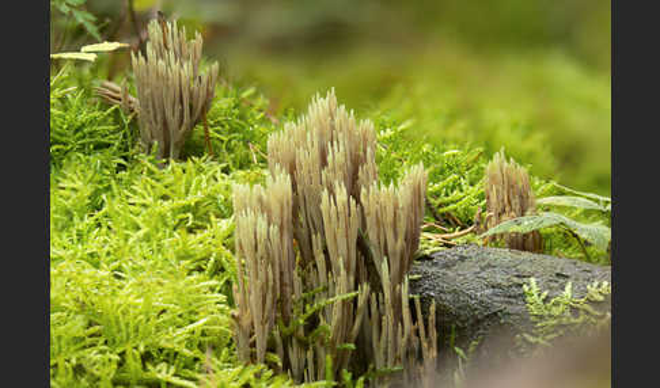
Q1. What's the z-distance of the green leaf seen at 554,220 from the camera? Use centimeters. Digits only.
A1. 30.1

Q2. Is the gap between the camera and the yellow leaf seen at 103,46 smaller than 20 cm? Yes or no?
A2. No.

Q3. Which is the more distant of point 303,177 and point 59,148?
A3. point 59,148

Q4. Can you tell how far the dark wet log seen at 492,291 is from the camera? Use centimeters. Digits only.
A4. 29.4

